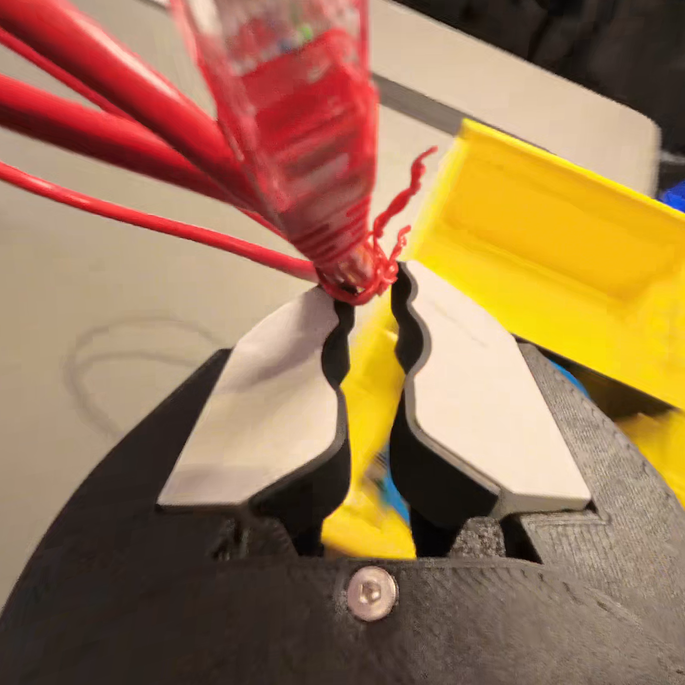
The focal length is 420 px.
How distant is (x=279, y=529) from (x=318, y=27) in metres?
0.064

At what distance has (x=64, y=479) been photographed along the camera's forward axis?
0.283 metres

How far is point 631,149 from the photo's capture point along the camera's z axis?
0.454m

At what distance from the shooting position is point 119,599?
0.193ft

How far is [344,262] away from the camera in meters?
0.087

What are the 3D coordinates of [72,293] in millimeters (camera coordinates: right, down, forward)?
(-194, -38, 325)

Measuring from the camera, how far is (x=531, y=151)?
0.951 feet

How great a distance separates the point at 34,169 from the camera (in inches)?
14.08

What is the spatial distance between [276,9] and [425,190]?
15.14 inches

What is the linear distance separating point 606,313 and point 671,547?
368 mm

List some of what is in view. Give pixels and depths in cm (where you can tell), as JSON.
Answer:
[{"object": "yellow bin", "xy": [583, 235], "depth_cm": 33.0}, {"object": "red ethernet cords", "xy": [302, 138]}]

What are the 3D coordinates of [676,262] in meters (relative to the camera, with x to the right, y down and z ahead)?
(0.271, -0.065, 0.311)

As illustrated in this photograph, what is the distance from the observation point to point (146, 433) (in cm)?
8.0

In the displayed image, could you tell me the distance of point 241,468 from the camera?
7.3 cm

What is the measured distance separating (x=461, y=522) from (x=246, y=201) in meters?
0.062
